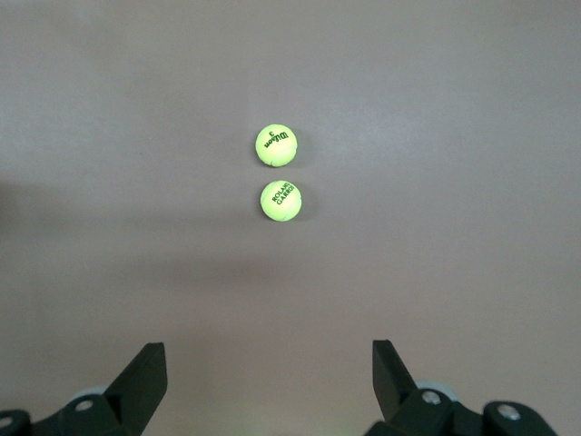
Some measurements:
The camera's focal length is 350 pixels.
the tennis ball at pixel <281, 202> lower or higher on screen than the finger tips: Higher.
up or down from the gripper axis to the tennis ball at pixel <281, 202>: Up.
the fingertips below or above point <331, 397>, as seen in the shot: Above.
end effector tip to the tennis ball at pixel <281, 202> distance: 42 centimetres.
